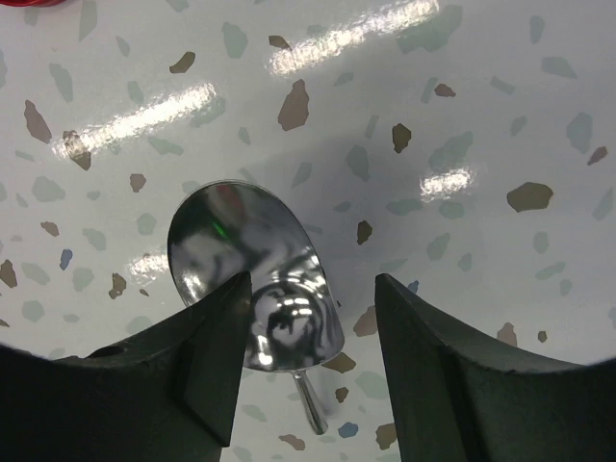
the shiny metal scoop located at (255, 272) depth (mm) = 131
distance from point (460, 48) to the shiny metal scoop located at (255, 272) (mm) = 120
point (210, 379) depth value (mm) = 94
proximity winner point (460, 48) vs point (597, 236) = point (460, 48)
spatial distance point (597, 236) to point (397, 22) (mm) = 132
lens-to-point (334, 144) distance (mm) = 174
point (241, 223) range from camera (mm) = 123
